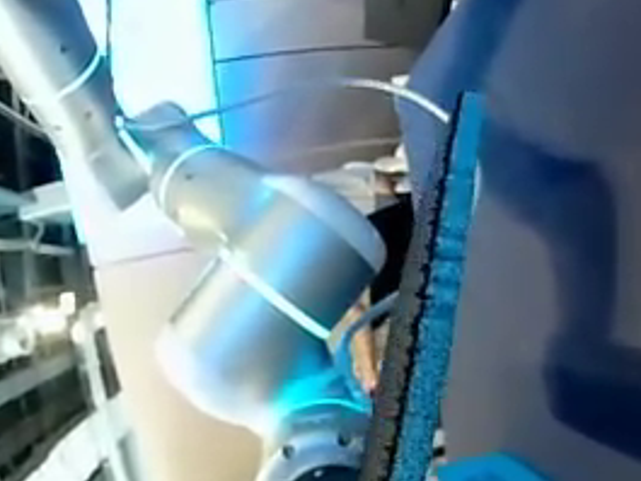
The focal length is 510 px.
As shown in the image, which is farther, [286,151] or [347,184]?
[286,151]

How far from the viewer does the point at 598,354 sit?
0.420 meters

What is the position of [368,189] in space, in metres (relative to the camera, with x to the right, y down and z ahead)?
(0.171, -0.186, 1.850)

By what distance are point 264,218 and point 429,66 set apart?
0.587m

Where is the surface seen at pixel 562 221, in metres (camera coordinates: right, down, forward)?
(0.239, -0.027, 0.473)

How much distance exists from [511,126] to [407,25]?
1065mm

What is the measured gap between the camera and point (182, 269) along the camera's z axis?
229.0 centimetres

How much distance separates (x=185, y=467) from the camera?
2.394m

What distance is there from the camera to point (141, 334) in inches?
90.42

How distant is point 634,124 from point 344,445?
32.6cm

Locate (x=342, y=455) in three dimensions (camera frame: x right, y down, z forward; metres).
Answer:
(0.011, 0.118, 0.264)

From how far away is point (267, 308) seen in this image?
0.333m

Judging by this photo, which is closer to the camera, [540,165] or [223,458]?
[540,165]

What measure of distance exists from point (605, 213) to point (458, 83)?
0.368 meters

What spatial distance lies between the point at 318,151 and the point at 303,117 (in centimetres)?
15.7

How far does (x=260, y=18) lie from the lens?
1.981 m

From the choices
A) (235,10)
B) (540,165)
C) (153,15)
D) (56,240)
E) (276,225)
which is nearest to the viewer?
(276,225)

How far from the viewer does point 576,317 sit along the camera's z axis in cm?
45.9

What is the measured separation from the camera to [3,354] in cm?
503.9

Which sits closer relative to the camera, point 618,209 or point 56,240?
point 618,209

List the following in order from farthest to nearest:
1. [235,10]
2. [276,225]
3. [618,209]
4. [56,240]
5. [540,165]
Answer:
[56,240], [235,10], [540,165], [618,209], [276,225]

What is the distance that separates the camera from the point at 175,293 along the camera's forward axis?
229.7 centimetres

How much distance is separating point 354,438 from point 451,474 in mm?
404
